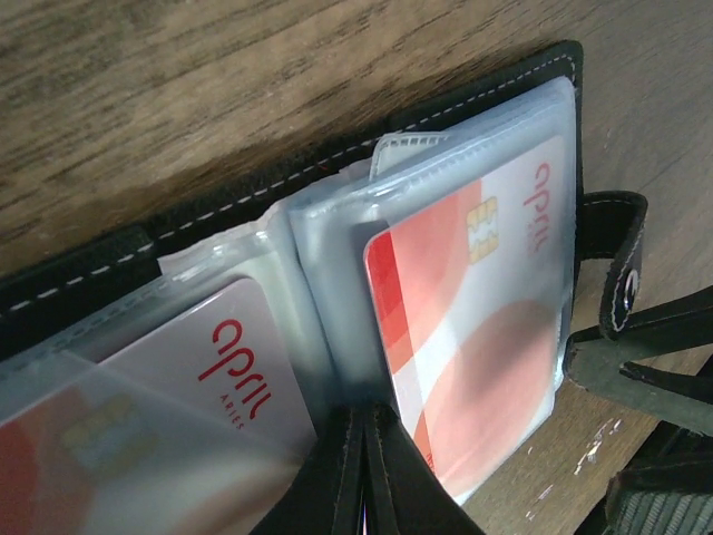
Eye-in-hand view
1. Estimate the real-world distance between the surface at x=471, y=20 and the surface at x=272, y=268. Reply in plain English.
0.060 m
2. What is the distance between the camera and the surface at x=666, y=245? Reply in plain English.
0.180 m or so.
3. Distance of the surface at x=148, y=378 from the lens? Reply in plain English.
Its depth is about 0.058 m.
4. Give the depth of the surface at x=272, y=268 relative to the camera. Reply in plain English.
0.067 m from the camera.
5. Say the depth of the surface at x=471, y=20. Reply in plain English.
Around 0.082 m.
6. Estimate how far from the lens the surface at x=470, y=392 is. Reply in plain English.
Around 0.097 m.
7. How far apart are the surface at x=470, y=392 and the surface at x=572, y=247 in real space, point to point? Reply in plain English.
Somewhere around 0.044 m.
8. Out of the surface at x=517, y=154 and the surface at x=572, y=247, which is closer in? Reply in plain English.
The surface at x=517, y=154 sits closer.
